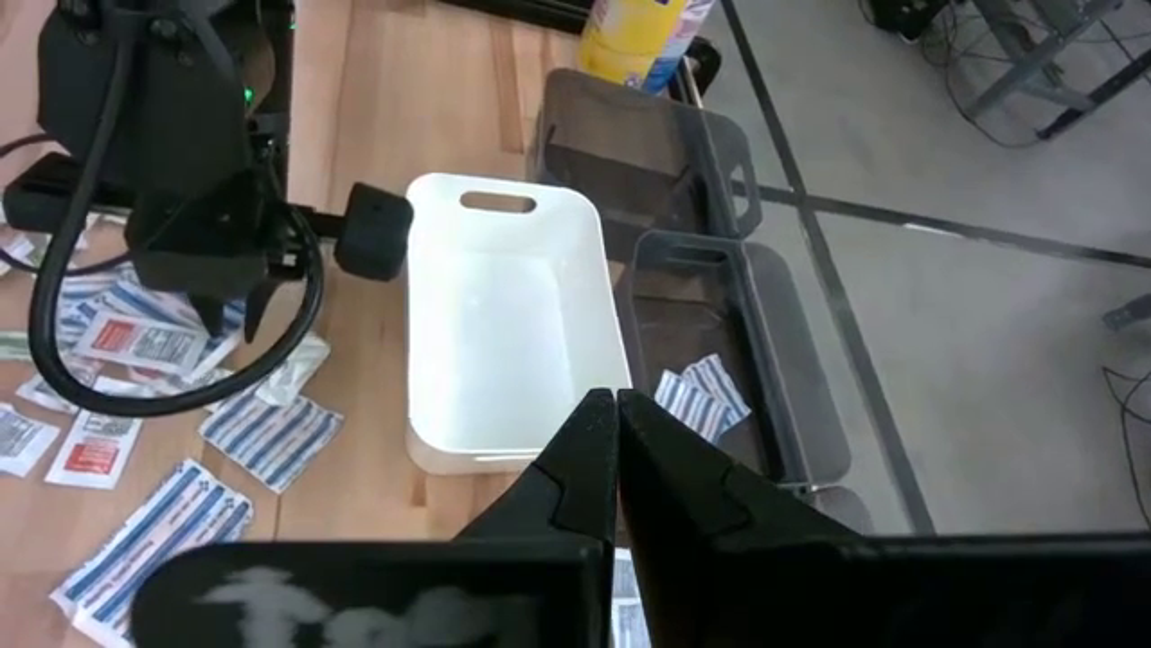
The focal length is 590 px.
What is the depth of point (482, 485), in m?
0.39
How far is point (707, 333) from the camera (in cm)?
51.3
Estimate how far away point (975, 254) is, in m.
2.35
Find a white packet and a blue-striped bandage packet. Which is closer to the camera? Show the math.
White packet: at (277, 393), depth: about 37.6 cm
Blue-striped bandage packet: at (689, 404), depth: about 46.9 cm
Depths: 37.6 < 46.9
Closer: white packet
